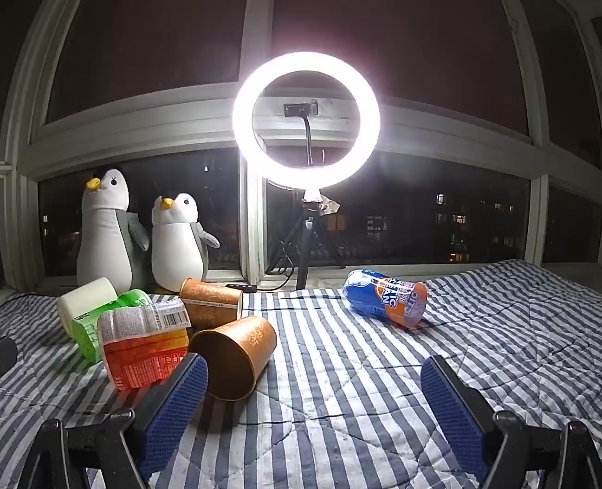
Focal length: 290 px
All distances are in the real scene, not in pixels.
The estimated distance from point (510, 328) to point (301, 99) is 576 mm.
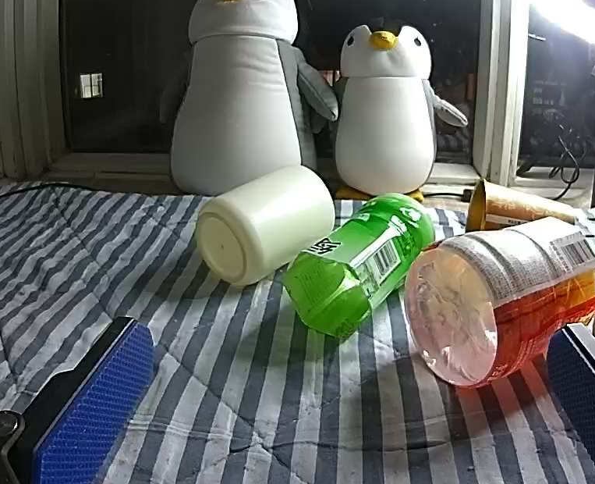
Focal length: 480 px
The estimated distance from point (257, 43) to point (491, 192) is 299 mm.
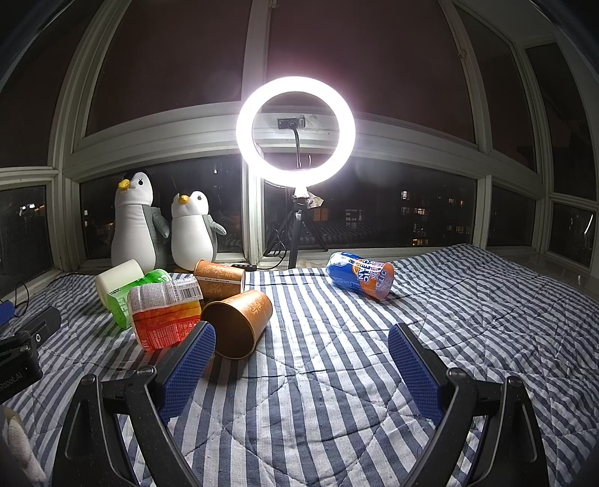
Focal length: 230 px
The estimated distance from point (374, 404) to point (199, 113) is 706 mm.
